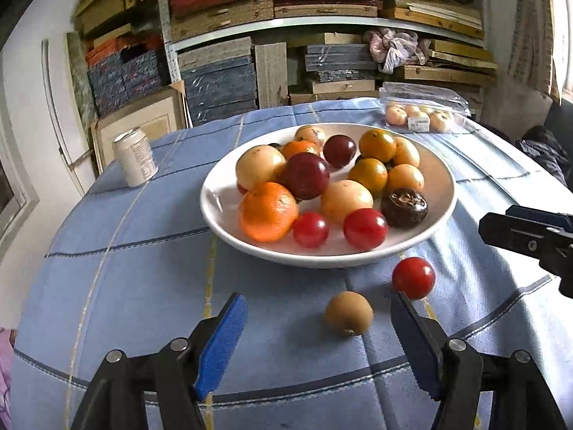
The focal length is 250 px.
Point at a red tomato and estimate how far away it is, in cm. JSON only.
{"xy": [413, 278], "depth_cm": 14.8}
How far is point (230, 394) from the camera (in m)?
0.12
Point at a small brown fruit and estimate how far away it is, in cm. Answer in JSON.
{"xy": [349, 313], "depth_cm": 13.5}
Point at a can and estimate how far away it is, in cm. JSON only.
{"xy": [135, 156], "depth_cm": 28.8}
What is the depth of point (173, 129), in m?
1.01
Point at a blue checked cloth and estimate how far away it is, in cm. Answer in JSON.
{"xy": [131, 279], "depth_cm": 18.3}
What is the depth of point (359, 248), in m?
0.18
